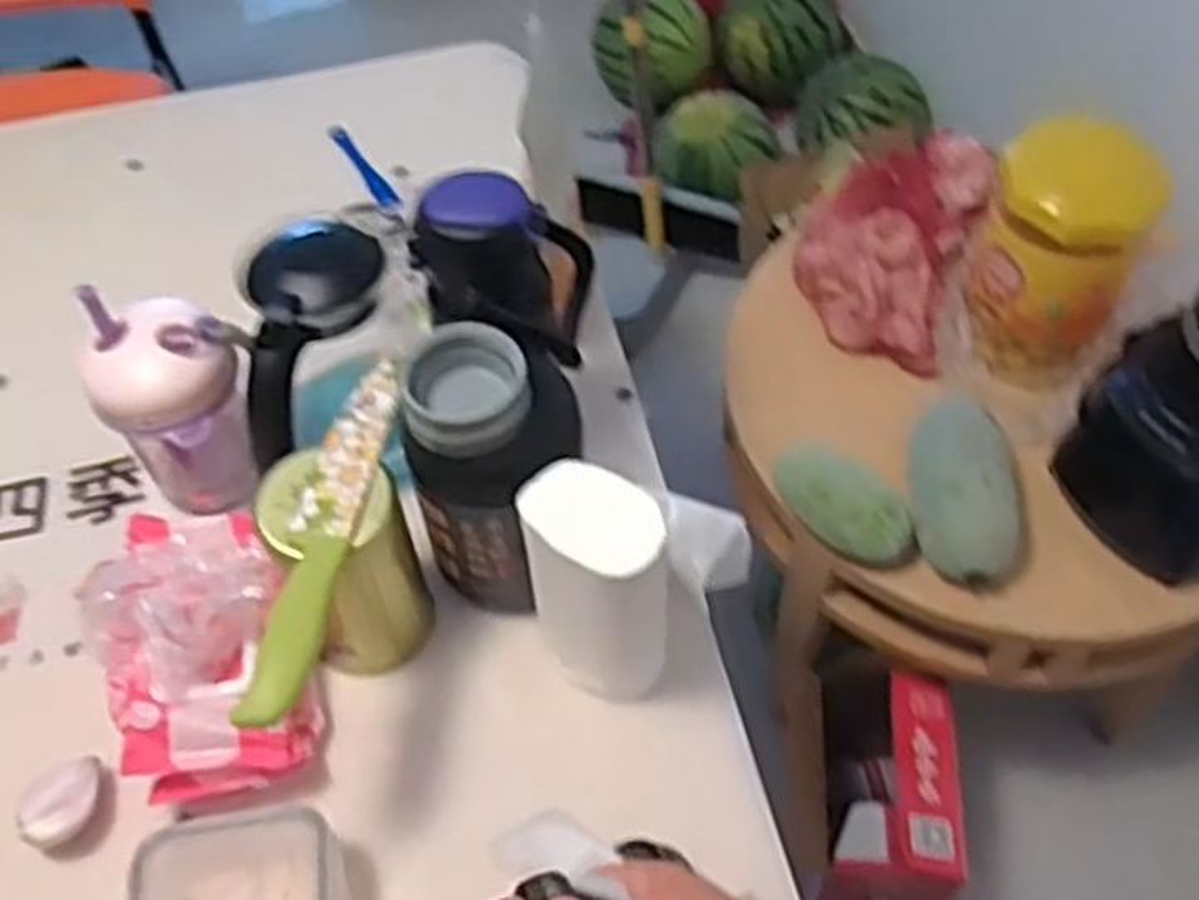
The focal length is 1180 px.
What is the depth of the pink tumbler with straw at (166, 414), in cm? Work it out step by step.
Edge pixels: (158, 296), (191, 514)
True size across the line of sight ≈ 15.0 cm
Size in the image = √((191 - 158)² + (514 - 296)²) = 220 px
Distance from the camera = focal length · true size / size in the image = 1180 · 15.0 / 220 = 80.5 cm
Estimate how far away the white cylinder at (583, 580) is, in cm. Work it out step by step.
Edge pixels: (580, 460), (627, 701)
True size across the line of sight ≈ 14.7 cm
Size in the image = √((627 - 580)² + (701 - 460)²) = 246 px
Distance from the camera = focal length · true size / size in the image = 1180 · 14.7 / 246 = 70.5 cm
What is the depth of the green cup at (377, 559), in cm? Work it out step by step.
Edge pixels: (307, 449), (380, 673)
True size across the line of sight ≈ 14.7 cm
Size in the image = √((380 - 307)² + (673 - 449)²) = 236 px
Distance from the camera = focal length · true size / size in the image = 1180 · 14.7 / 236 = 73.5 cm
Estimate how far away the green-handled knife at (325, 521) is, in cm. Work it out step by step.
Edge pixels: (384, 356), (267, 727)
True size across the line of sight ≈ 21.7 cm
Size in the image = √((384 - 267)² + (727 - 356)²) = 389 px
Distance from the camera = focal length · true size / size in the image = 1180 · 21.7 / 389 = 65.8 cm
